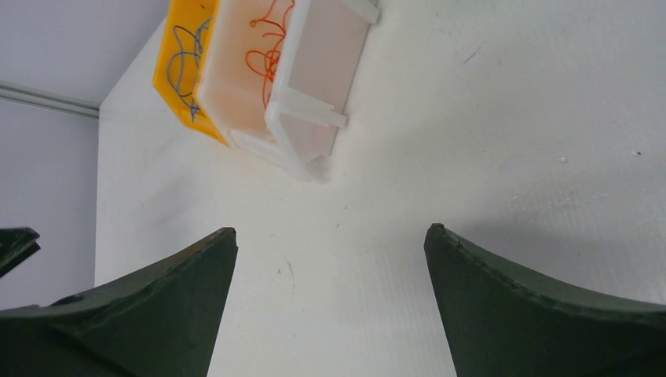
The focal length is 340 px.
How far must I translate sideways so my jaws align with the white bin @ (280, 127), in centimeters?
left by 3.7 centimetres
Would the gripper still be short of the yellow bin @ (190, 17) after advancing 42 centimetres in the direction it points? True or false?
false
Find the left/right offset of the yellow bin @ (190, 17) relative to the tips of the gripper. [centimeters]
left by 16.3 centimetres
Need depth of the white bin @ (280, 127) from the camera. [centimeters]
24.3 centimetres
